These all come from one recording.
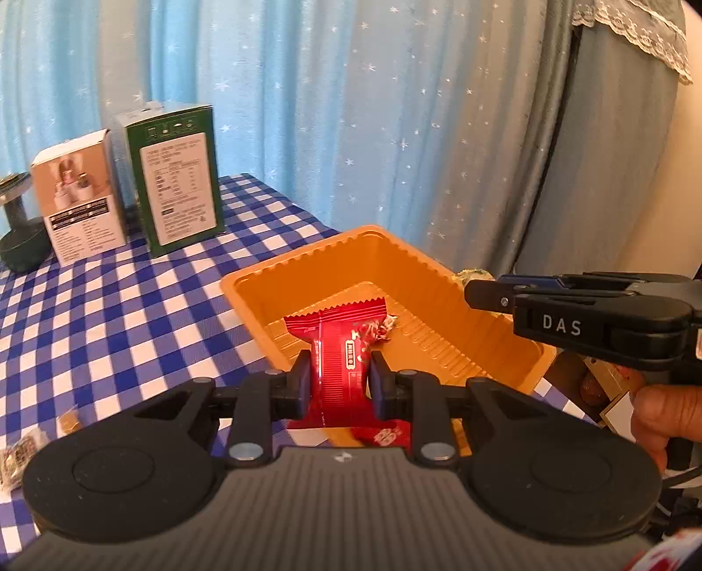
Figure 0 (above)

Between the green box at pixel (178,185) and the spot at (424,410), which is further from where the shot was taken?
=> green box at pixel (178,185)
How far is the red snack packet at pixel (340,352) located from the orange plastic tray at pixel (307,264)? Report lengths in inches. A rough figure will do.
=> 9
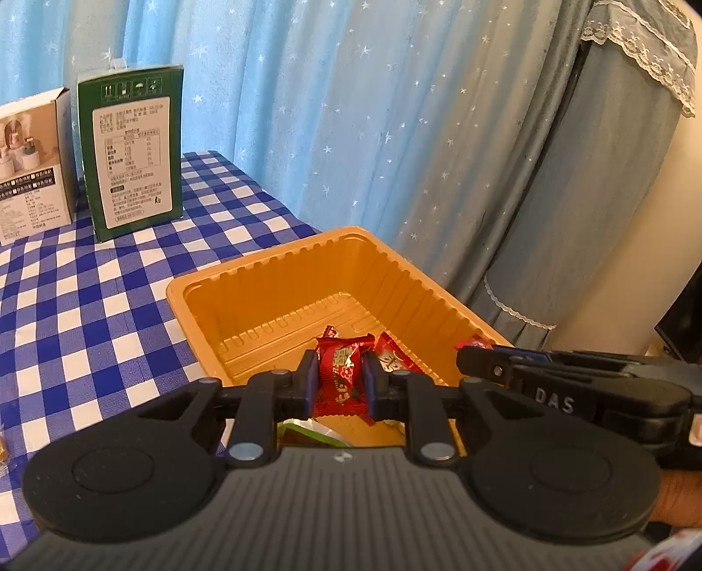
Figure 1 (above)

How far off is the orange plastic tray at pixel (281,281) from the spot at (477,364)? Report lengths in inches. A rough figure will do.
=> 7
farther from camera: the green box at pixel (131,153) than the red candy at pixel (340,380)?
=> Yes.
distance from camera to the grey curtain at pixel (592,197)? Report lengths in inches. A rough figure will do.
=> 30
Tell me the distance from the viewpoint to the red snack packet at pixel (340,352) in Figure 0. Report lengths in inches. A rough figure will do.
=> 5
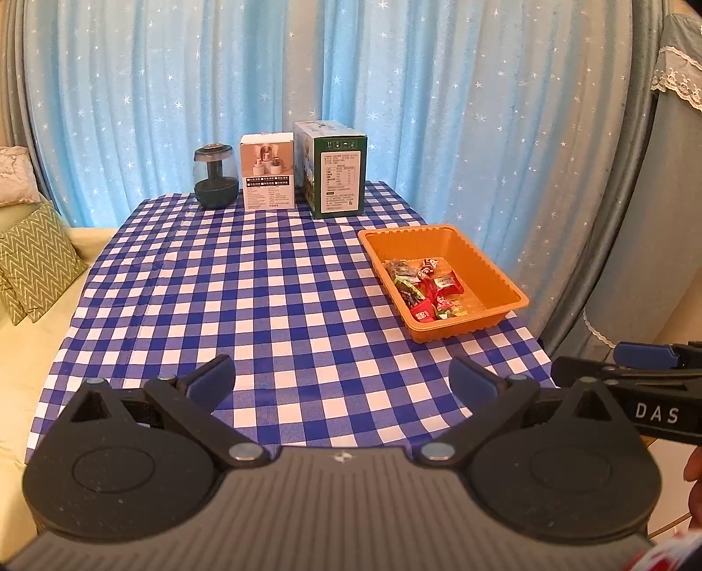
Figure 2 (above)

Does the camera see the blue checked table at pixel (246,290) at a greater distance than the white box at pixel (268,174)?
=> No.
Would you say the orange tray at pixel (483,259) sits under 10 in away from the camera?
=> No.
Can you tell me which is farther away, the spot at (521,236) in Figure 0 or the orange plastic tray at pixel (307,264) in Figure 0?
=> spot at (521,236) in Figure 0
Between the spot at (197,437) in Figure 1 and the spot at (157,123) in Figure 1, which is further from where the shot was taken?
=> spot at (157,123) in Figure 1
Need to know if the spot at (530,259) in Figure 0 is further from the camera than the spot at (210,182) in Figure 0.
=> Yes.
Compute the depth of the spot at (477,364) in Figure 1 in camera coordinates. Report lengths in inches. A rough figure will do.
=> 7
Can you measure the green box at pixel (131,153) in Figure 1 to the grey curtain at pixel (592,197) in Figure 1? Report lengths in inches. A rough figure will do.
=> 43
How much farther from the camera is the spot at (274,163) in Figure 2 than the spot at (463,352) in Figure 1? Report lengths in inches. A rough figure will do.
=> 22
